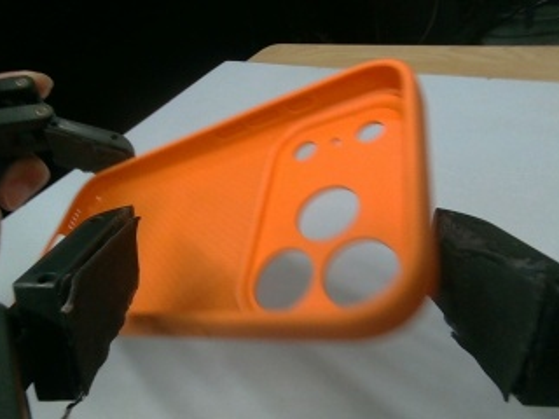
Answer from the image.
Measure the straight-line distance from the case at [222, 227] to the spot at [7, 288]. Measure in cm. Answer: about 34.5cm
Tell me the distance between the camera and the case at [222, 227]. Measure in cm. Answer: about 12.3cm
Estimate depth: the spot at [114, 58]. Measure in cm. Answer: about 94.6cm
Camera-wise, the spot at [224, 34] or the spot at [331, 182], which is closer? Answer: the spot at [331, 182]
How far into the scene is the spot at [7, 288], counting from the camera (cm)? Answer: about 34.9cm
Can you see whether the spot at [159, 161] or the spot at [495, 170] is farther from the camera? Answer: the spot at [495, 170]
